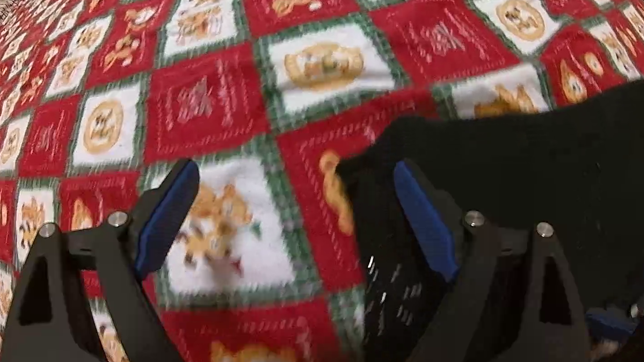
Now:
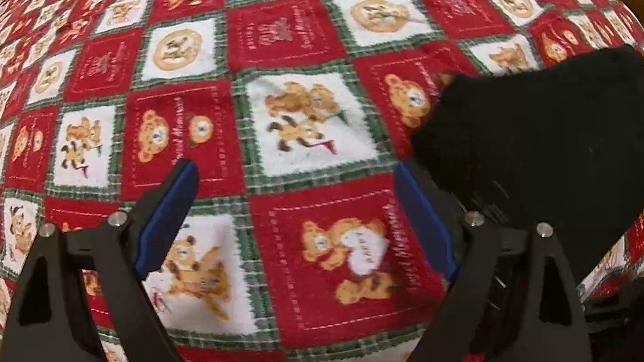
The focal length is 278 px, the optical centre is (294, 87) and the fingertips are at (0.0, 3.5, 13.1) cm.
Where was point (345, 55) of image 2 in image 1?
[268, 131]
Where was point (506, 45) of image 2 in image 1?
[504, 88]
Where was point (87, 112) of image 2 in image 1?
[35, 192]
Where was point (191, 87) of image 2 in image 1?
[108, 181]
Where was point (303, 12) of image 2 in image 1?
[229, 70]
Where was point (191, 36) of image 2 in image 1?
[115, 110]
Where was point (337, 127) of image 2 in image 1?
[248, 243]
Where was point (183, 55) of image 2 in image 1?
[107, 135]
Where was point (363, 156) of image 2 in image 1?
[276, 282]
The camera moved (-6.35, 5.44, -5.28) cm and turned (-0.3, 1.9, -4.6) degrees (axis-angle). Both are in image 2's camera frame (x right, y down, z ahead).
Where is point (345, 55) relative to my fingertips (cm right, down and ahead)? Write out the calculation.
Same point in image 1: (268, 131)
Lens distortion: small
Corrected for the turn = (268, 131) rotated by (0.3, -1.9, 4.6) degrees = (255, 127)
Parallax in x = 255 - 345 = -90 px
Pixels from centre = 255 - 294 = -39 px
Depth = (focal length * move right - pixels from centre * move ahead) / parallax = (278 * (-6.35) - (-39) * (-5.28)) / (-90) = (-1765.3 - 205.92) / (-90) = -1971.22 / (-90) = 21.9 cm
Right of the camera = (x - centre x) * depth / focal length = (345 - 294) * 21.9 / 278 = 4.0 cm
Down from the camera = (y - centre y) * depth / focal length = (55 - 87) * 21.9 / 278 = -2.5 cm
From the fingertips = (right, down, depth) - fingertips = (4.0, -2.5, 21.9) - (0.0, 3.5, 13.1) = (4.0, -6.0, 8.8) cm
Would closing now pinch that exact spot? no
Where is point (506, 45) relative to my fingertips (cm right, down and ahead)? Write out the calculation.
Same point in image 1: (504, 88)
Lens distortion: too large to triangulate
Depth ≈ 20.0 cm
Right of the camera ≈ 19.6 cm
Down from the camera ≈ -3.9 cm
From the fingertips = (right, down, depth) - fingertips = (19.6, -3.9, 20.0) - (0.0, 3.5, 13.1) = (19.6, -7.4, 6.9) cm
Would closing now pinch that exact spot? no
